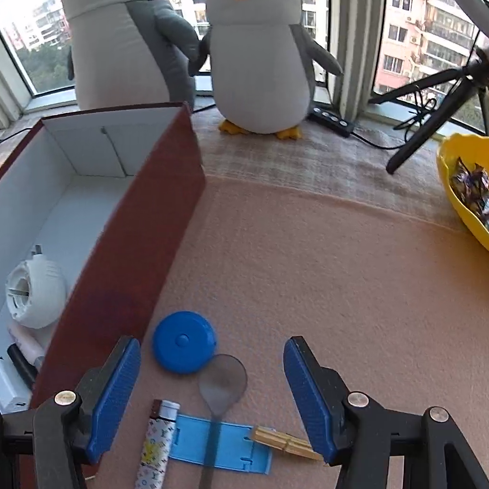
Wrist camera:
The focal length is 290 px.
**Question:** If the photo were cut along a vertical line running between the wooden clothespin and the blue disc, which piece would hold the wooden clothespin, the right or left one?
**Answer:** right

**Question:** Suppose the camera were aimed squarely at the blue disc. Which way, right or left, should it pan to center the wooden clothespin?
**Answer:** right

